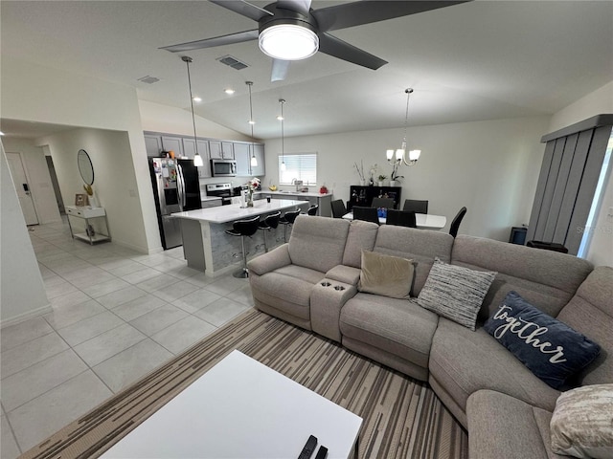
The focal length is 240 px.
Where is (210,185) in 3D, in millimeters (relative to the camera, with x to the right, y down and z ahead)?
(-2502, -1133, 6109)

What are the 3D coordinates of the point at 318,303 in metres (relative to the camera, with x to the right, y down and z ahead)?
(0.11, 0.68, 2.17)

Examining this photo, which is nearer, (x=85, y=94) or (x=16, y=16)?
(x=16, y=16)

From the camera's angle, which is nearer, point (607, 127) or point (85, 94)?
point (607, 127)

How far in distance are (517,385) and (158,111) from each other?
6.95 metres

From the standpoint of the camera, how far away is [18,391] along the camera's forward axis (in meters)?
1.78

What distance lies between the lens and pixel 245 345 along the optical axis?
2.22m

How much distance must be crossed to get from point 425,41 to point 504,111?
2848 mm

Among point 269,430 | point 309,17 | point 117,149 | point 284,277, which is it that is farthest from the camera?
point 117,149

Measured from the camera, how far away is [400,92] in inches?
156

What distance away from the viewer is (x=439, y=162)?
5.14 m

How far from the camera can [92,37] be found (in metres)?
2.47

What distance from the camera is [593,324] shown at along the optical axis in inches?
53.4

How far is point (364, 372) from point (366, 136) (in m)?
5.37

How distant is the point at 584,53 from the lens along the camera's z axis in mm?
2102

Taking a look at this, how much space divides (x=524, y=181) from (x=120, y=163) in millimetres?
7635

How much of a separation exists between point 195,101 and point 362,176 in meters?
4.07

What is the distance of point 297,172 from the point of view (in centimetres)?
717

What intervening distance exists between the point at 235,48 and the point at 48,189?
26.2 ft

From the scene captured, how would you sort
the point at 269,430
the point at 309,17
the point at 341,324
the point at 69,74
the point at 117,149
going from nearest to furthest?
the point at 269,430, the point at 309,17, the point at 341,324, the point at 69,74, the point at 117,149

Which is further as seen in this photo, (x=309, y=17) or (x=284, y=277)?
(x=284, y=277)

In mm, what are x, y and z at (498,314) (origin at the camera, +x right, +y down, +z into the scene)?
(1371, 605, 1678)

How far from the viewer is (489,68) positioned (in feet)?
8.77
